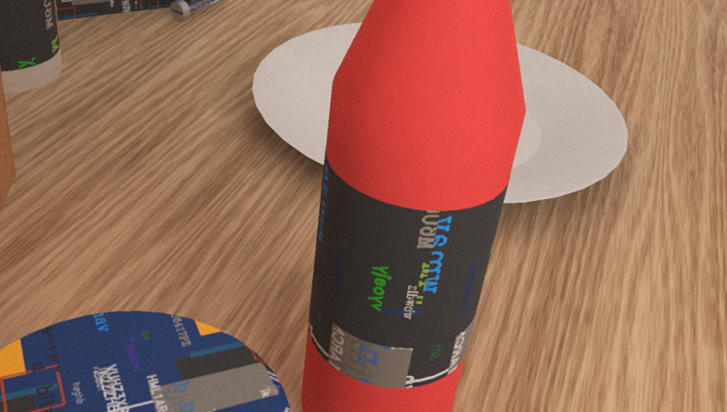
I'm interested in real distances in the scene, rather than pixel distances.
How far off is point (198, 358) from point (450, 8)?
0.112m

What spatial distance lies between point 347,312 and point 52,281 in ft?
0.538

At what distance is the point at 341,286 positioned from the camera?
27.4 cm

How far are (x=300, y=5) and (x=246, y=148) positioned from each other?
225 millimetres

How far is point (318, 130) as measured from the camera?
48.8 centimetres

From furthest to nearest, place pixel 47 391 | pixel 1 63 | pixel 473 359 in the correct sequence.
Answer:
pixel 1 63, pixel 473 359, pixel 47 391

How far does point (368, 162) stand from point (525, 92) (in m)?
0.347

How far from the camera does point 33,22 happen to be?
0.492m

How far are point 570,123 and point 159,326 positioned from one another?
390 millimetres

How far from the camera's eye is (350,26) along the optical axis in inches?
23.53

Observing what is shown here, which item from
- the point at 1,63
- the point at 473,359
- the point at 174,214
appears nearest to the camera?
the point at 473,359

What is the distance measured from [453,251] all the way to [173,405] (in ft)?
0.364

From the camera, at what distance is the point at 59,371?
180 mm

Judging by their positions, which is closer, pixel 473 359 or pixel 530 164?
pixel 473 359

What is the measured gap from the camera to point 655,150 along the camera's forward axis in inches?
21.10

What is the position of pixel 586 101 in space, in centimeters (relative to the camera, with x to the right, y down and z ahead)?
(14.6, -6.8, 54.8)

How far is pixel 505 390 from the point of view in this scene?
13.77 inches

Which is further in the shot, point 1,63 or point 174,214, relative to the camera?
point 1,63

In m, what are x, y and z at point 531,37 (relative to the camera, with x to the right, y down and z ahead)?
(0.133, -0.134, 0.668)

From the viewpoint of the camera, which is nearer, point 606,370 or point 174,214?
point 606,370

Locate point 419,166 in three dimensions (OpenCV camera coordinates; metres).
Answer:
(0.016, -0.011, 0.239)

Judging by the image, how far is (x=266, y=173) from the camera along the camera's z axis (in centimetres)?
46.4

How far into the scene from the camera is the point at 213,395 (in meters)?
0.179
